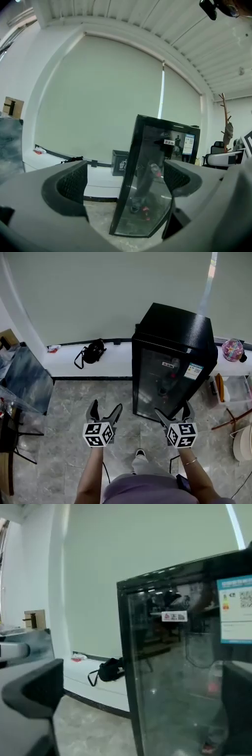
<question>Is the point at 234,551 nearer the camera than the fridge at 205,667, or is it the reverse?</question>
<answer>point at 234,551</answer>
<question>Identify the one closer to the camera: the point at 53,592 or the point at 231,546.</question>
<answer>point at 231,546</answer>
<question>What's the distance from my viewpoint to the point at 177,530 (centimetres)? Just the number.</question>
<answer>71.3</answer>
